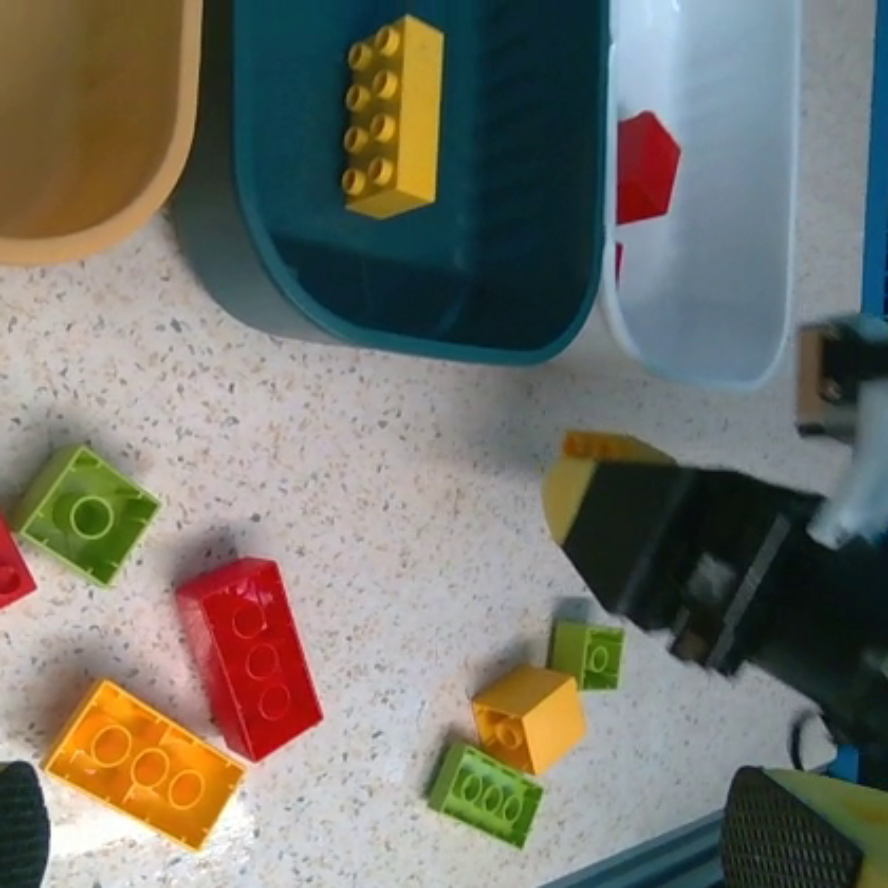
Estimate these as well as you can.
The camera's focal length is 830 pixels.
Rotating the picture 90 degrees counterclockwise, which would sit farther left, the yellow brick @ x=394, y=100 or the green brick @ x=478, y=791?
the yellow brick
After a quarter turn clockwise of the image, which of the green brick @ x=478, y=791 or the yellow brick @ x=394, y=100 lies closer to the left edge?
the green brick
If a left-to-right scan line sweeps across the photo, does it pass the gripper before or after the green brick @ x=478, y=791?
before
